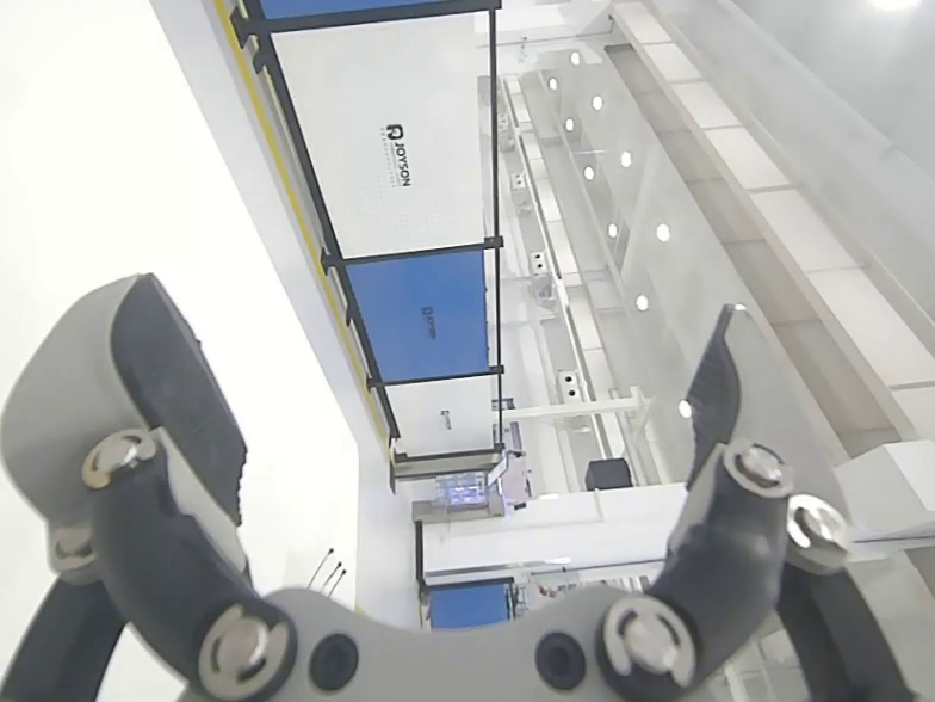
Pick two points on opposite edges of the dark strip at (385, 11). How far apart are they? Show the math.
True span ≈ 103.5 cm
Edge pixels: (240, 27), (501, 0)
Span in pixels = √((501 - 240)² + (27 - 0)²) = 262 px
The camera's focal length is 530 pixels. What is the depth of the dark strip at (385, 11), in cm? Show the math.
Distance = focal length · true span / span in pixels = 530 · 103.5 / 262 = 209.4 cm
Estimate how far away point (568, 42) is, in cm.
603.0
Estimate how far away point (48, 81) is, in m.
0.29
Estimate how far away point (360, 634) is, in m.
0.06
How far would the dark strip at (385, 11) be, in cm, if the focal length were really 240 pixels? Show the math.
Distance = focal length · true span / span in pixels = 240 · 103.5 / 262 = 94.8 cm
